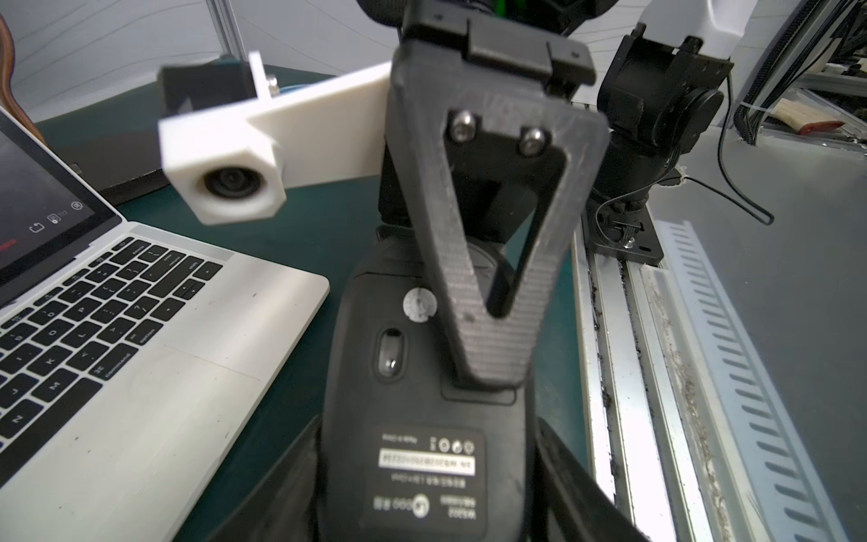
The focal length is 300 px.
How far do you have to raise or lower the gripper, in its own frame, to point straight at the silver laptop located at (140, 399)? down by 0.060 m
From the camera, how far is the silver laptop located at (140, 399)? 0.178 m
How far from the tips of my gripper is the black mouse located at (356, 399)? 0.032 m
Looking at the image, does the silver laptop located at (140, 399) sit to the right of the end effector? no
